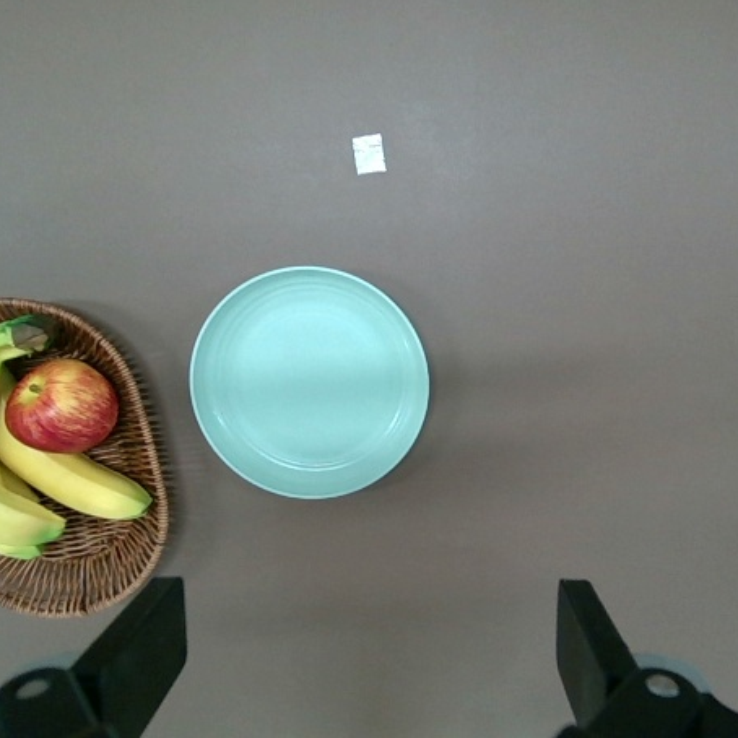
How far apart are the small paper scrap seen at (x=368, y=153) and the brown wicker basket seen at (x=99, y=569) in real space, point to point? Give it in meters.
~0.432 meters

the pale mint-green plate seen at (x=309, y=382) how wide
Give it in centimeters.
~19.9 centimeters

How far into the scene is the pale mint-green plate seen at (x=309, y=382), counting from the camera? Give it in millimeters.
~546 millimeters

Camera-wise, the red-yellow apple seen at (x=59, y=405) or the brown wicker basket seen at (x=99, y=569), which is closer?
The red-yellow apple

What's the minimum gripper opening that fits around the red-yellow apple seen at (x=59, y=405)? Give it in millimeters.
~77 millimeters

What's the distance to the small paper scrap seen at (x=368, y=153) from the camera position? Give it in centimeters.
~51.7 centimeters

